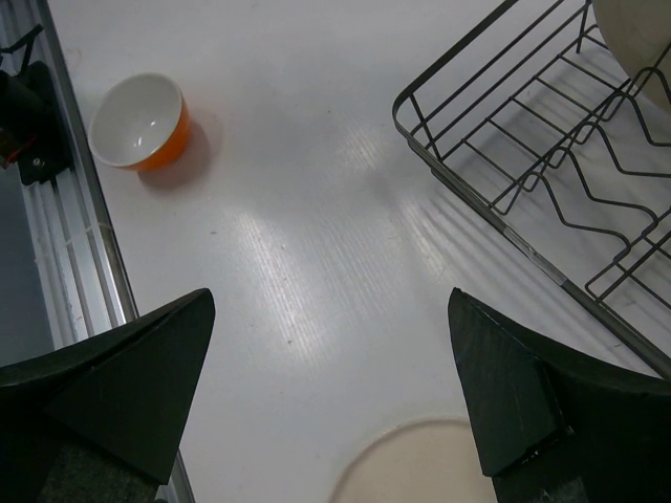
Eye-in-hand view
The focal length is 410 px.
Checking: how far is the surface at x=471, y=109 from my camera right now?
40.7 cm
is the surface at x=578, y=90 nearer to camera compared to the bowl at x=136, y=121
Yes
Tell me the distance from the viewpoint to the surface at x=634, y=136.
35.5 cm
I'd like the distance from the camera to the surface at x=584, y=75.
38.5 cm
Give the depth of the surface at x=575, y=115 relative to the camera.
37.5 cm
What is the depth value of the surface at x=532, y=218?
35.8 cm
Is the surface at x=525, y=90 out past 19 cm from the camera?
Yes
